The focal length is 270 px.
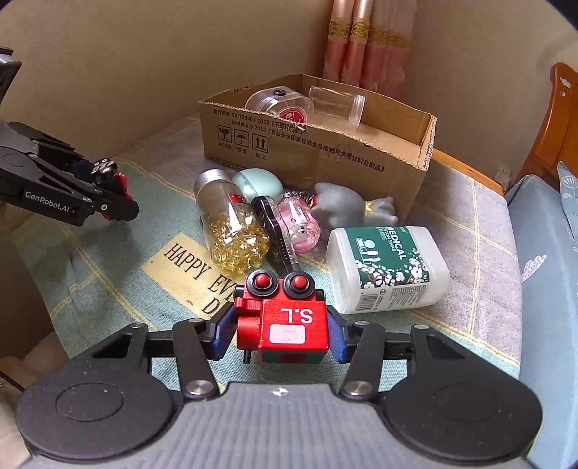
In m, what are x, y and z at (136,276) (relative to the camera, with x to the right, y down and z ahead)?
(-0.120, 0.025, 0.203)

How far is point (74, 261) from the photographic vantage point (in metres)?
0.205

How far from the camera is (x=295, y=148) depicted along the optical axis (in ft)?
0.823

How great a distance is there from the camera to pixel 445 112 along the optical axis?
103.5 cm

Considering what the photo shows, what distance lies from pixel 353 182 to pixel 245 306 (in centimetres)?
16.7

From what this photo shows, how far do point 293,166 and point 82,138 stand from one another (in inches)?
11.73

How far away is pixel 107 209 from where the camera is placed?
177 mm

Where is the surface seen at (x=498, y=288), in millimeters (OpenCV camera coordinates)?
(237, 44, 216)

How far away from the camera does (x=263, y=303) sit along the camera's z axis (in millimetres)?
131

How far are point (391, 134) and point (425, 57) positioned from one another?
40.21 inches

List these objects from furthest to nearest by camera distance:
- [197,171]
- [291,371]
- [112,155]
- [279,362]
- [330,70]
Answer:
1. [330,70]
2. [112,155]
3. [197,171]
4. [291,371]
5. [279,362]

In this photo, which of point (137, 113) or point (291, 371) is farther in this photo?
point (137, 113)

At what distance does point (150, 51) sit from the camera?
29.1 cm

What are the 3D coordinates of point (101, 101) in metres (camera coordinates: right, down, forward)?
(-0.248, -0.205, 0.274)

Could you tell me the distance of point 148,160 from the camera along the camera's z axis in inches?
12.67

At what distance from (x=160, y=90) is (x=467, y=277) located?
1.625 feet

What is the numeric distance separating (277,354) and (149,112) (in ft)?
1.359

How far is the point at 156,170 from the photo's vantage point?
306 mm

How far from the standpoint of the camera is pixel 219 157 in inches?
12.35

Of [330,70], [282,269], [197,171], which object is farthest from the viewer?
[330,70]

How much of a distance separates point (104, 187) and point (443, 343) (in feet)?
0.784

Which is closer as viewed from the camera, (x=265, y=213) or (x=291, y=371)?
(x=291, y=371)
